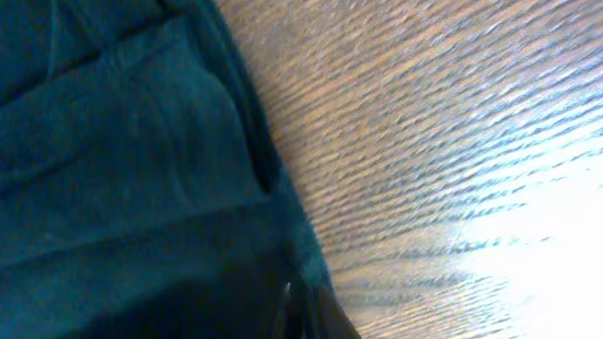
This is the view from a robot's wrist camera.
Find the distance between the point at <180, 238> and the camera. ~12.3 centimeters
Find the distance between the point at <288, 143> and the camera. ~11.1 centimeters
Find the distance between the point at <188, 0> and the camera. ~10.2 centimeters
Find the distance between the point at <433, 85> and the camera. ~10.0 centimeters
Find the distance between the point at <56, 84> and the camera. ~11.5 centimeters
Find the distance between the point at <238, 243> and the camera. ~12.0 centimeters
